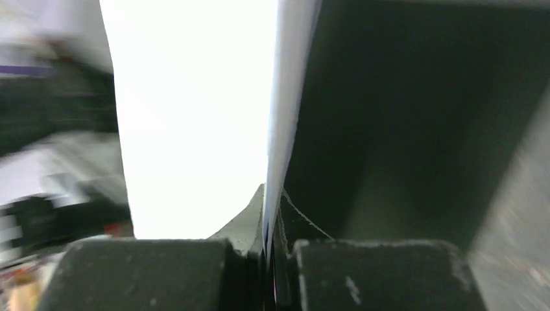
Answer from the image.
- Tell me if point (237, 219) is beyond 7in from the camera. (yes/no)
- no
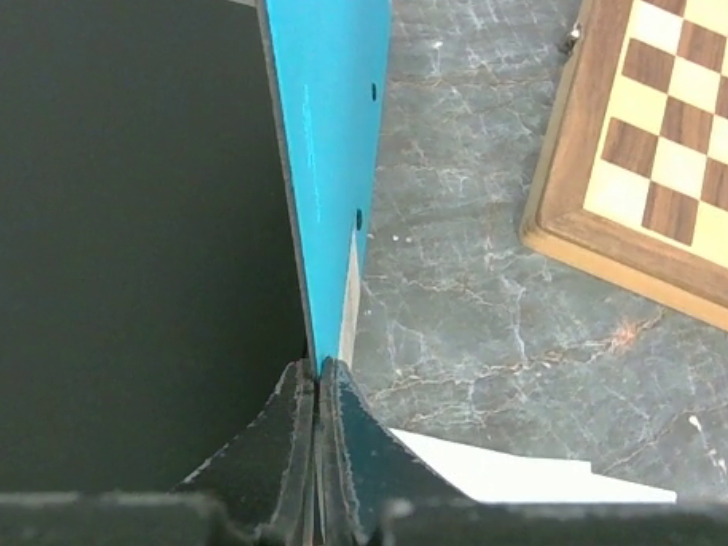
- Tell me if point (90, 362) is beyond 21in from the camera. (yes/no)
- no
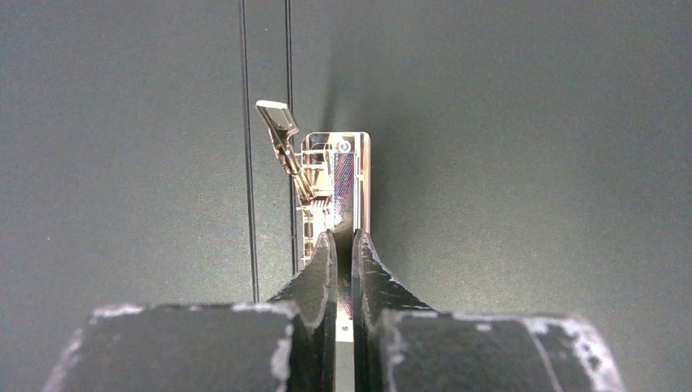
- Tell me if point (61, 195) is beyond 15in from the camera. (yes/no)
- no
